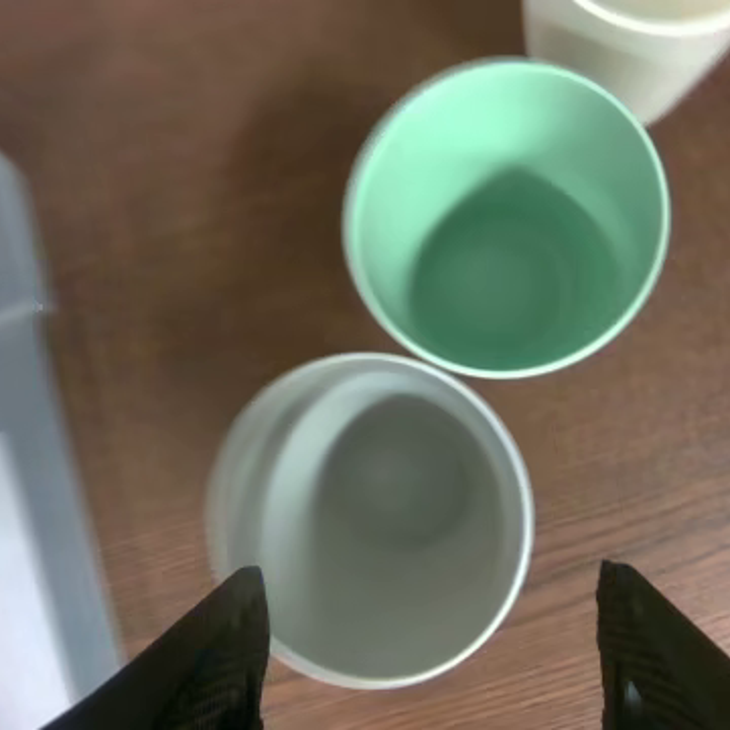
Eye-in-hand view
Q: Would tapping the mint green bowl located at x=509, y=195 from the left move it closer to the middle of the image?
A: No
Q: If the mint green bowl located at x=509, y=195 were dragged vertically to the bottom of the photo, would the bottom-right quarter contain it?
A: Yes
